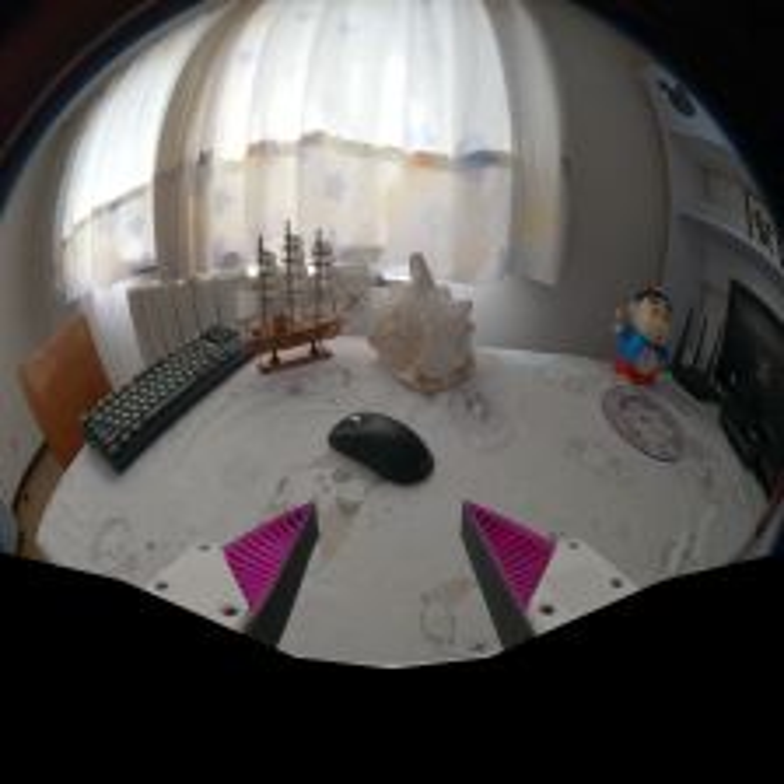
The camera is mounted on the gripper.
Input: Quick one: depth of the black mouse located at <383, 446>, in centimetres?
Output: Approx. 31.9 cm.
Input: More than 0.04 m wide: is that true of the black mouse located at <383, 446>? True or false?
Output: True.
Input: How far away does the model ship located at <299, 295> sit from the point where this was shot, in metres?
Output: Approx. 0.441 m.
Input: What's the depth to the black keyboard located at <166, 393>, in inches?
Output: Approx. 13.6 in.
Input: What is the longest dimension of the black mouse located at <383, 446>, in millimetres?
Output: Approx. 116 mm.
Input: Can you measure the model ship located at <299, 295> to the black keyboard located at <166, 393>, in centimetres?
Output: Approx. 25.1 cm.
